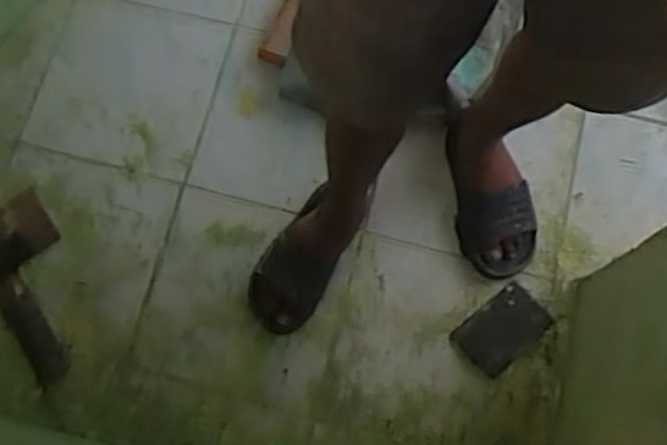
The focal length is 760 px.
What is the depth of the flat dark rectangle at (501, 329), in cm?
115.7
